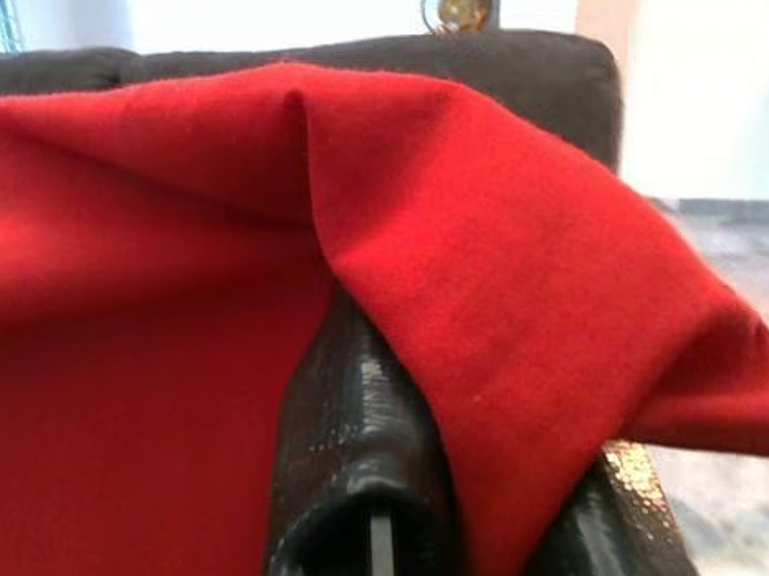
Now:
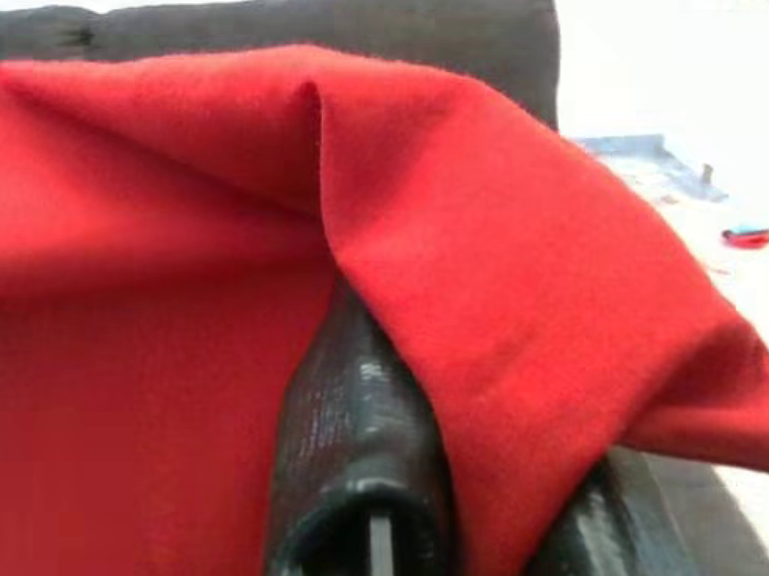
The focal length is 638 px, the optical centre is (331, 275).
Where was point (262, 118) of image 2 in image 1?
moved
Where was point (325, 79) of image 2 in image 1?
moved
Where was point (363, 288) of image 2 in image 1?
moved
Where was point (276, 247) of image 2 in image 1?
moved
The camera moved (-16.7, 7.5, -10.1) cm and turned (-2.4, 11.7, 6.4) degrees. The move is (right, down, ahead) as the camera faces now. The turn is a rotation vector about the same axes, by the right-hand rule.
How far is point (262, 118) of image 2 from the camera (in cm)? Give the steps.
Match in image 1: it moved, so can't triangulate
Depth by eye ≈ 7.0 cm
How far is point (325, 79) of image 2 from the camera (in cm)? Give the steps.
Match in image 1: it moved, so can't triangulate
Depth by eye ≈ 6.5 cm
